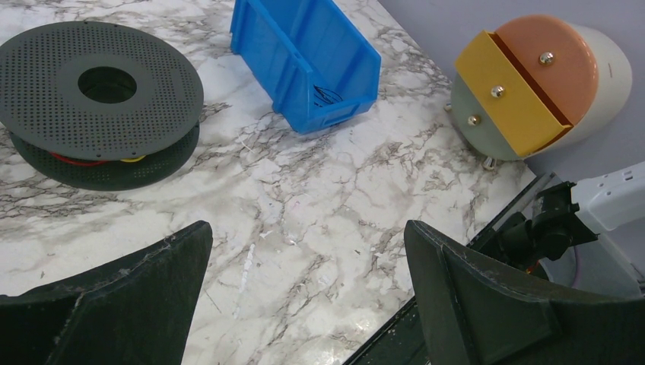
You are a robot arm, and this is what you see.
Which is nearer to us in this shot, the surface at x=583, y=201 or the surface at x=596, y=30? Tell me briefly.
=> The surface at x=583, y=201, I think.
For the surface at x=153, y=260 and the surface at x=572, y=85, which is farther from the camera? Tell me briefly.
=> It would be the surface at x=572, y=85.
What's the camera depth reading for the surface at x=580, y=106, in metres? Tell me briefly.
=> The depth is 0.503 meters.
